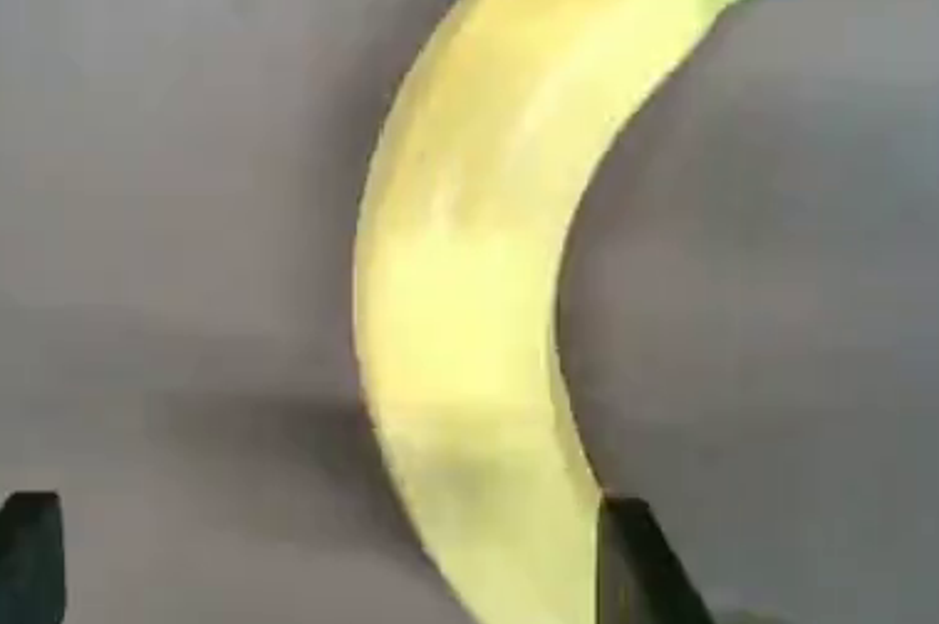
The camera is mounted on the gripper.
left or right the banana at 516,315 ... right
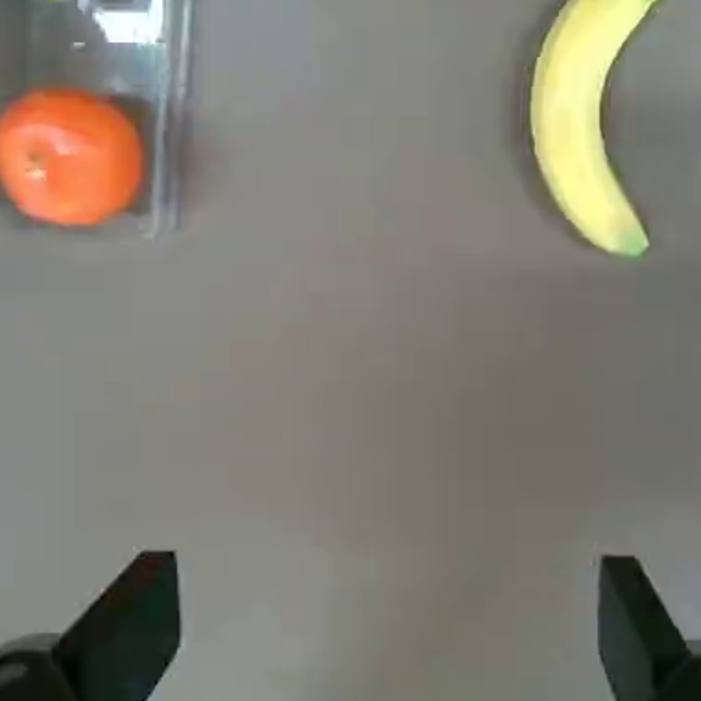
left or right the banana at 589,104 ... right
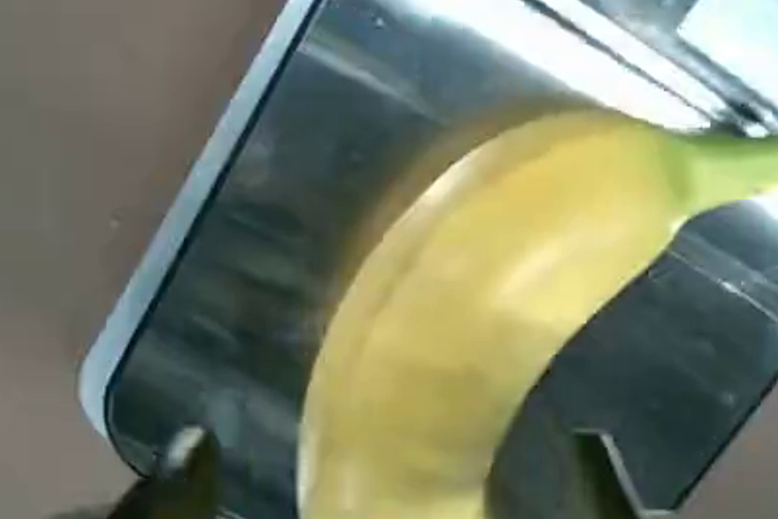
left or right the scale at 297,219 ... left
